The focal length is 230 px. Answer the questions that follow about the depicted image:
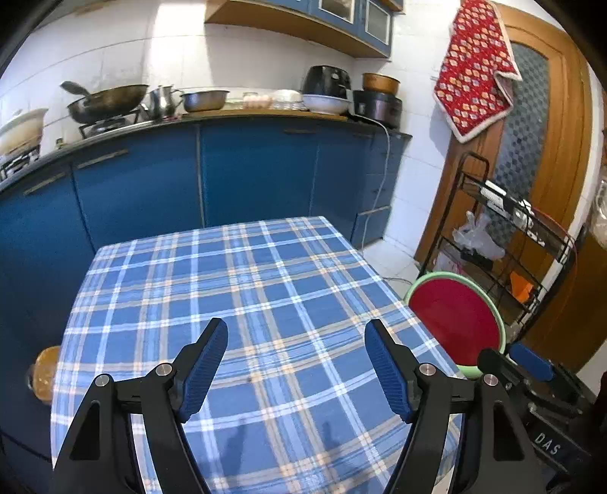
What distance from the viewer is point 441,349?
0.911 ft

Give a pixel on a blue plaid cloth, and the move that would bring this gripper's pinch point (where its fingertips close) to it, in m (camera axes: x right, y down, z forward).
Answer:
(242, 289), offset (-0.086, 0.011, 0.225)

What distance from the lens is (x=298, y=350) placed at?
0.28 metres

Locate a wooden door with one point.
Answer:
(546,152)

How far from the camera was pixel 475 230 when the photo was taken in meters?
0.55

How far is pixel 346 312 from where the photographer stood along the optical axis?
13.11 inches

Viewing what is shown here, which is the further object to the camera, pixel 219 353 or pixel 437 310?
pixel 437 310

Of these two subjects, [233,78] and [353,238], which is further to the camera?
[353,238]

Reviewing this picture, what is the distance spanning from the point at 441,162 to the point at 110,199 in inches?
61.31

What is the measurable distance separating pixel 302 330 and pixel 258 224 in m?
0.30

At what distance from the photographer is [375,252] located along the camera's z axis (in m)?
1.50

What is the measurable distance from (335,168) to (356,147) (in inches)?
6.23

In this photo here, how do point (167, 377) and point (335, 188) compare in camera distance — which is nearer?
point (167, 377)

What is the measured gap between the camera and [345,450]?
0.18 m

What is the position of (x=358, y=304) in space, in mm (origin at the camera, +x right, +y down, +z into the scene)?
(93, 68, 349)

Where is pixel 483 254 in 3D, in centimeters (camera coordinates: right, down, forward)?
(56.7, -1.7, 55.5)

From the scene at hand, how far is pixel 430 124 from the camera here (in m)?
1.06

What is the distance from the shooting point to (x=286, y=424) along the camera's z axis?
0.652 ft

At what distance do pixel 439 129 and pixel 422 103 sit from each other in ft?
0.65
